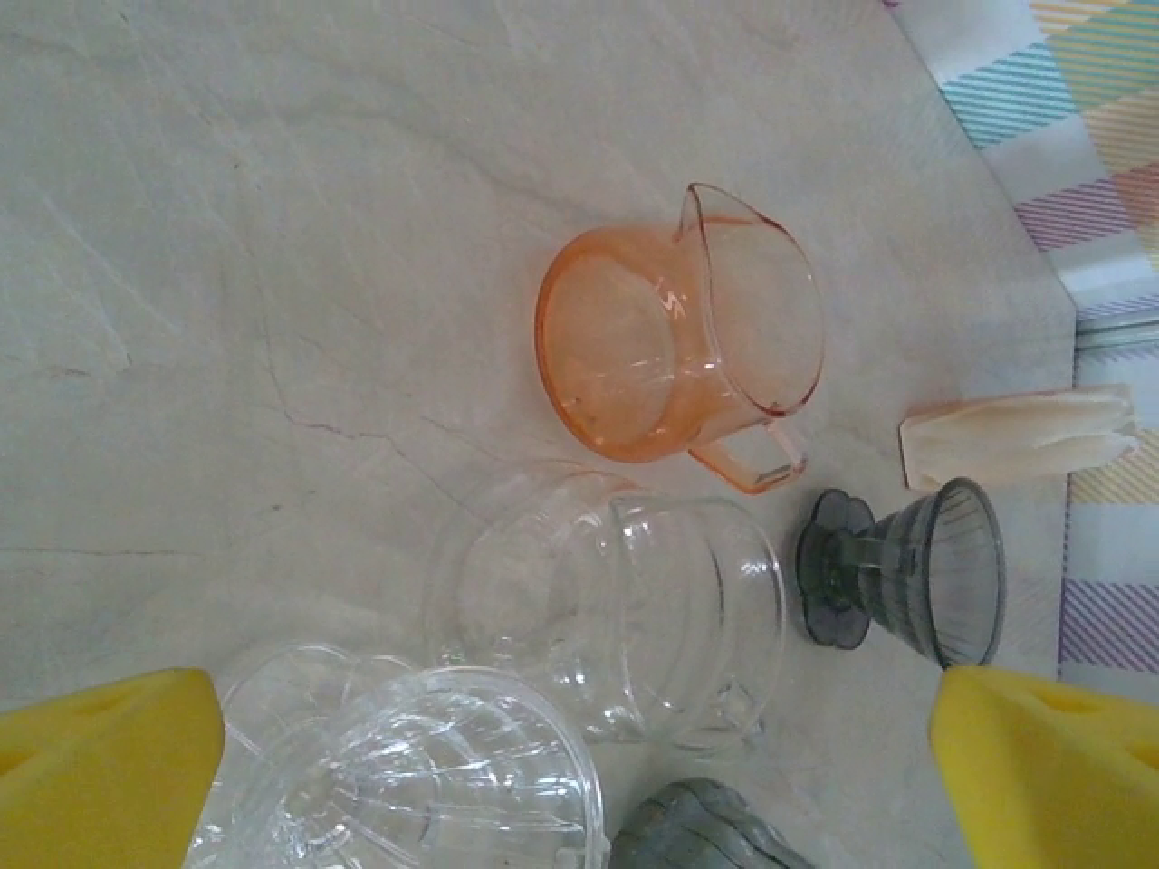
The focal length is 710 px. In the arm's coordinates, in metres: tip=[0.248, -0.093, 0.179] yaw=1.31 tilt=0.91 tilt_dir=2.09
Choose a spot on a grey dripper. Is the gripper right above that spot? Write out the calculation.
Grey dripper: at (906, 576)
Spot straight below the gripper: (208, 610)
Offset right in the picture: about 0.296 m
Offset up in the picture: about 0.000 m
Picture right, in the arm's axes = (cos(yaw), sin(yaw)) = (cos(1.31), sin(1.31)) = (0.258, 0.966)
Picture up, in the arm's axes = (-sin(yaw), cos(yaw)) = (-0.966, 0.258)
Move = offset right * picture right + offset up * picture up = 0.296 * (0.258, 0.966) + 0.000 * (-0.966, 0.258) = (0.076, 0.286) m
Goal = tip + move = (0.248, -0.093) + (0.076, 0.286) = (0.324, 0.193) m
Distance to move = sqrt(0.076^2 + 0.286^2) = 0.296 m
Lined up (within 0.02 m)? 0.296 >= 0.02, so no
